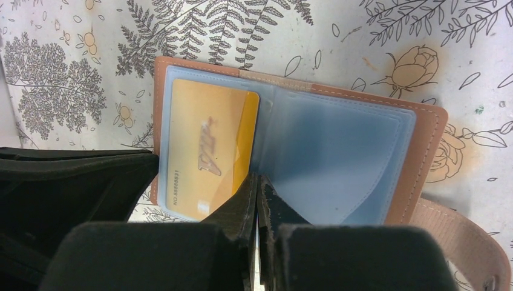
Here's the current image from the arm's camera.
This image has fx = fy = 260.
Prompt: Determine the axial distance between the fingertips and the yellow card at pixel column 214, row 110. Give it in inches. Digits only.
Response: 1.1

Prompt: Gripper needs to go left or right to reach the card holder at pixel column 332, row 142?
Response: right

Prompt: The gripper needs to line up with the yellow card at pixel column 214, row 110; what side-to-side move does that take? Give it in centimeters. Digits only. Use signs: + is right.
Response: -2.4

